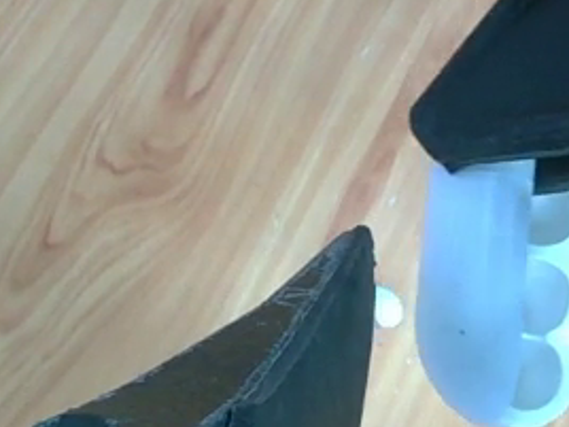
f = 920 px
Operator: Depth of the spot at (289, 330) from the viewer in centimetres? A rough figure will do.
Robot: It's 10 centimeters away.
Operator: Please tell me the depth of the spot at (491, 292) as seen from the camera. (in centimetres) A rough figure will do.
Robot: 16 centimeters or so.
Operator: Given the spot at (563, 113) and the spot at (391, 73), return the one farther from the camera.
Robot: The more distant is the spot at (391, 73).
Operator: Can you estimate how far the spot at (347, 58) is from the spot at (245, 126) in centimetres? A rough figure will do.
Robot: Roughly 6 centimeters in a straight line.
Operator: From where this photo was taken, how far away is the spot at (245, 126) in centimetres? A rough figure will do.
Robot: Around 44 centimeters.
